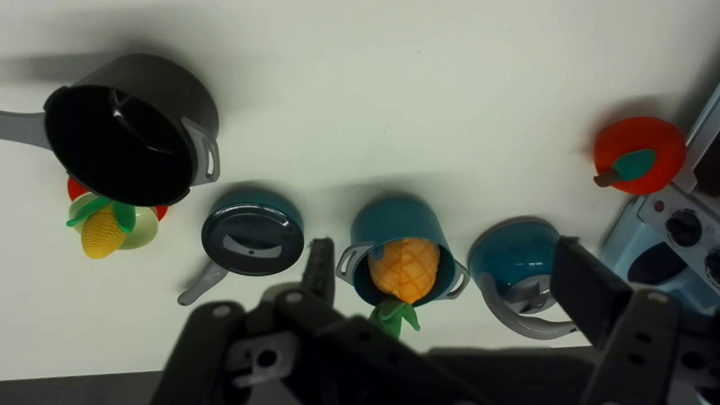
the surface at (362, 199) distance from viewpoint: 19 inches
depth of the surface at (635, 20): 15 inches
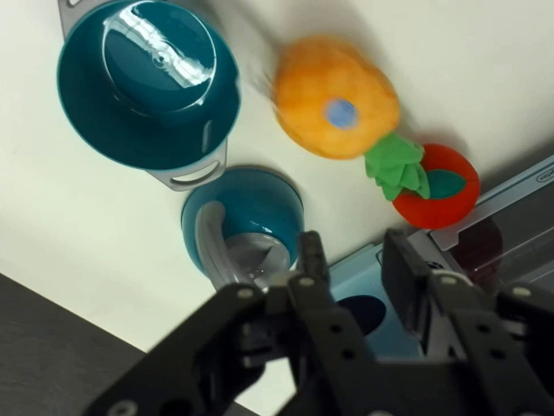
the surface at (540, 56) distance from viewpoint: 15 inches
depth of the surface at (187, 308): 19 inches
